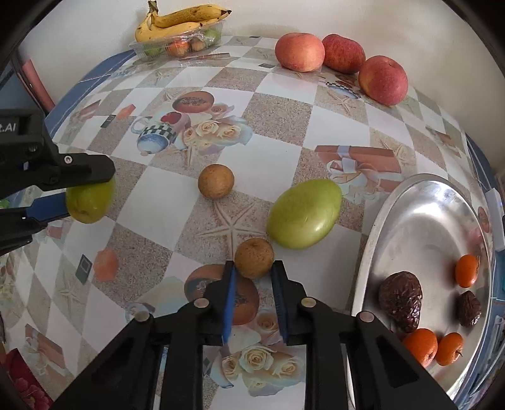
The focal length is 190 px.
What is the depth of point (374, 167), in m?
0.153
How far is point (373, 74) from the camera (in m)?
0.166
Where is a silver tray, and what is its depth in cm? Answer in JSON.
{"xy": [406, 241], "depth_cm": 13.0}
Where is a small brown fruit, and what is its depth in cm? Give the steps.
Pixel: (255, 254)
Edges: (236, 267), (272, 249)
Apparent size = sqrt((272 - 236)**2 + (267 - 249)**2) = 40 px
Real size ~ 2.4 cm
Distance from the camera = focal length * real size / apparent size = 190 * 2.4 / 40 = 11.4 cm
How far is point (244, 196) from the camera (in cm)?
14.9
